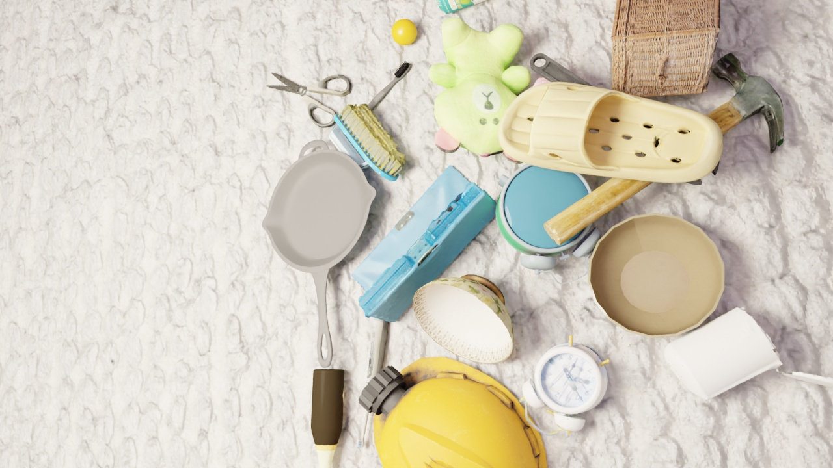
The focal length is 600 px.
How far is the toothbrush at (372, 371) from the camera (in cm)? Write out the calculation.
Edge pixels: (378, 319), (362, 448)
Real size across the view ≈ 18.7 cm
Apparent size = √((378 - 362)² + (448 - 319)²) = 130 px
Distance from the camera = focal length × real size / apparent size = 600 × 18.7 / 130 = 86.3 cm
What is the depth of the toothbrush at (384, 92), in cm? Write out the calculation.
Edge pixels: (367, 107), (412, 64)
Real size across the view ≈ 9.8 cm
Apparent size = √((412 - 367)² + (107 - 64)²) = 62 px
Distance from the camera = focal length × real size / apparent size = 600 × 9.8 / 62 = 94.8 cm
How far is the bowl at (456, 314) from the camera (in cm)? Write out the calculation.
Edge pixels: (416, 317), (510, 317)
Real size across the view ≈ 12.5 cm
Apparent size = 510 - 416 = 94 px
Distance from the camera = focal length × real size / apparent size = 600 × 12.5 / 94 = 79.8 cm
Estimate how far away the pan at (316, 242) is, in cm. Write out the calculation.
Edge pixels: (365, 174), (317, 357)
Real size across the view ≈ 29.0 cm
Apparent size = √((365 - 317)² + (357 - 174)²) = 189 px
Distance from the camera = focal length × real size / apparent size = 600 × 29.0 / 189 = 92.1 cm
